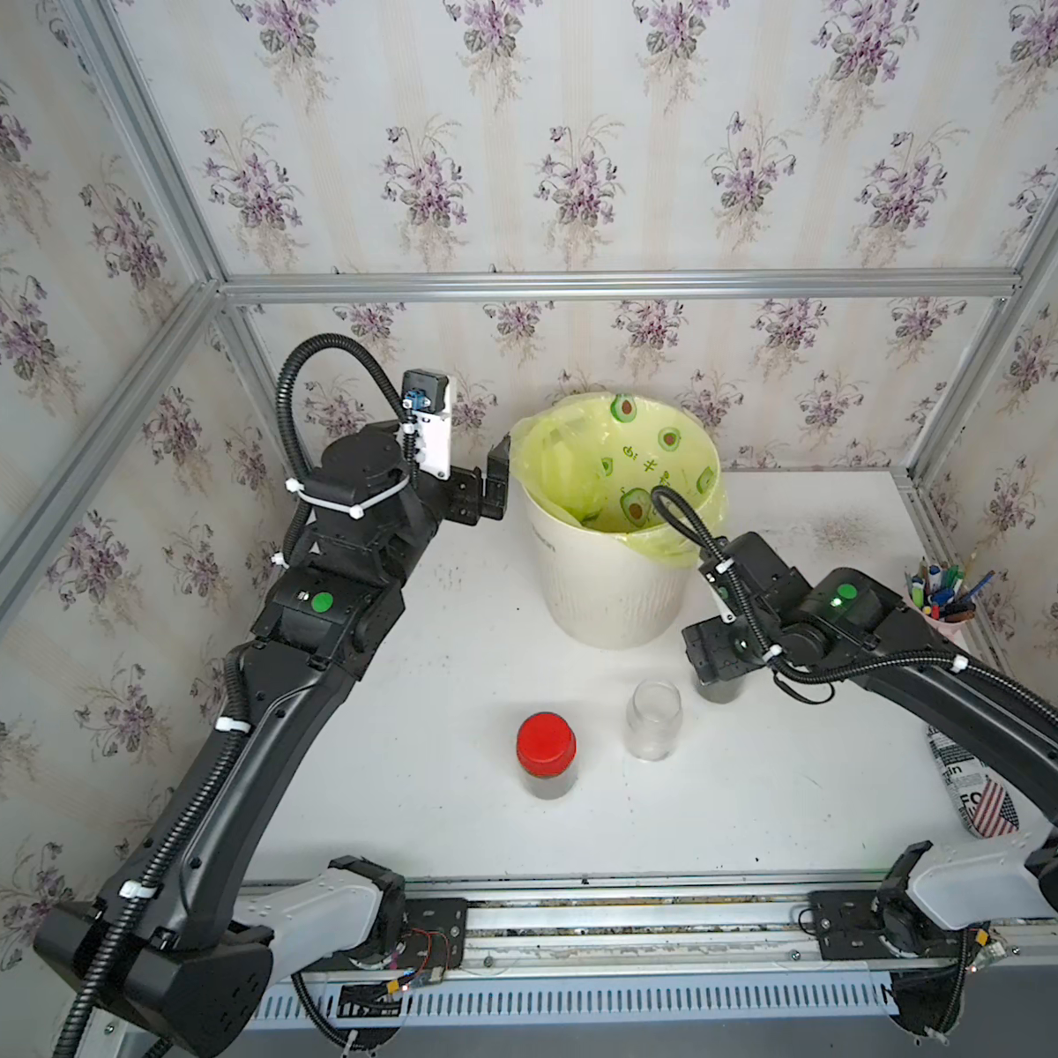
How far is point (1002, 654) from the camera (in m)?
1.048
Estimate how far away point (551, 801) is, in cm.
84.3
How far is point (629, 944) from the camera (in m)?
0.741
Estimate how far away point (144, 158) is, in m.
0.804
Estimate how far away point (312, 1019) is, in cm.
68.5
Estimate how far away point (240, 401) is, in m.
1.063
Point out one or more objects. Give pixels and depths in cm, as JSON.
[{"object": "middle glass tea jar", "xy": [651, 727], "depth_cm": 89.5}, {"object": "left red lid jar", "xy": [547, 743], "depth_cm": 77.2}]
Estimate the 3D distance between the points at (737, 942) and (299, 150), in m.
1.121
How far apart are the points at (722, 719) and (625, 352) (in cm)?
61.4
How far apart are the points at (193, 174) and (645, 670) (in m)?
0.925
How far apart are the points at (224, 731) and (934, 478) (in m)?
1.250
